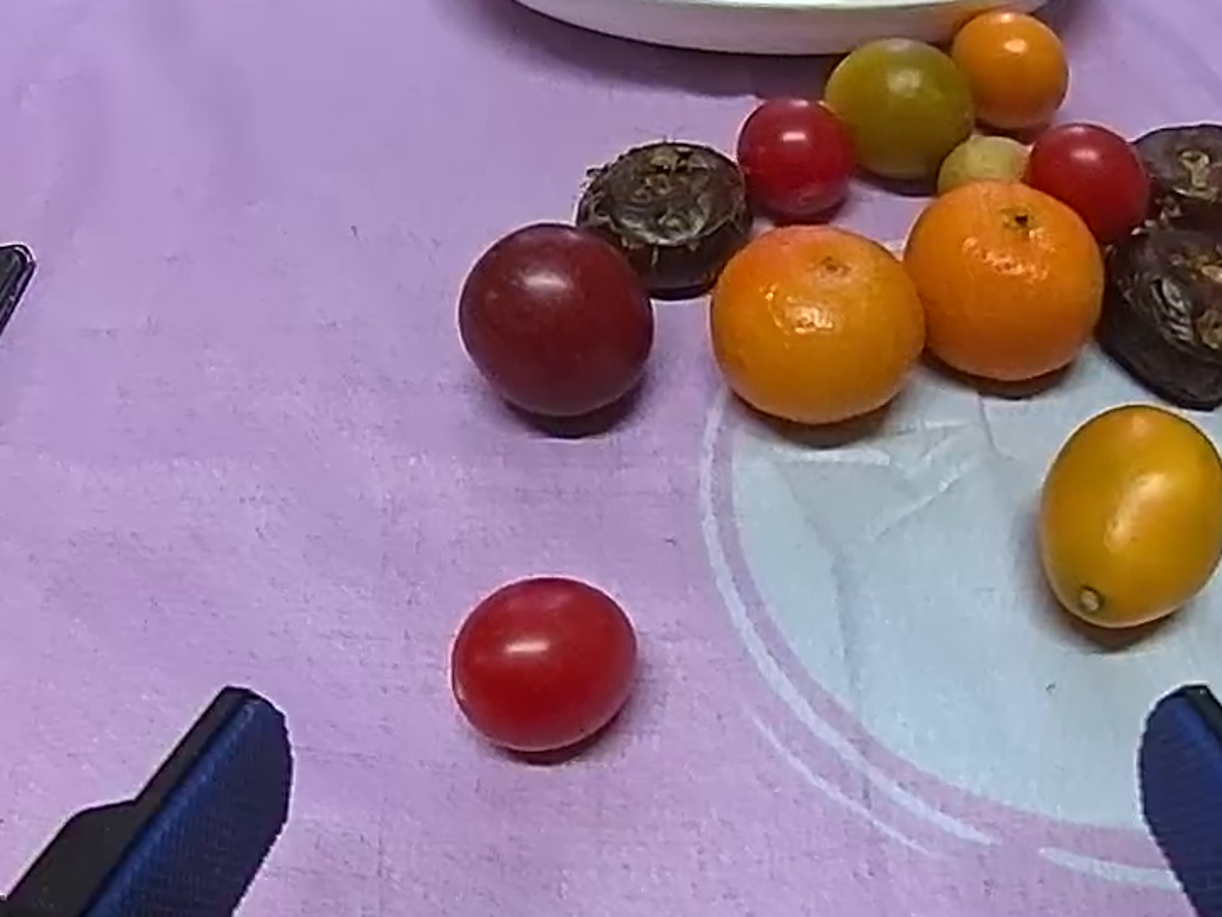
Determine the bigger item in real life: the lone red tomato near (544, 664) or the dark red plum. dark red plum
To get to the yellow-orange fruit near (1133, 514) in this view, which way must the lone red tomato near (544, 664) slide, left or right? right
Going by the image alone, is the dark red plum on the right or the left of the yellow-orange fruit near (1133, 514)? left
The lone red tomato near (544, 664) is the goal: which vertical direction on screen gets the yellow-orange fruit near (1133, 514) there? down
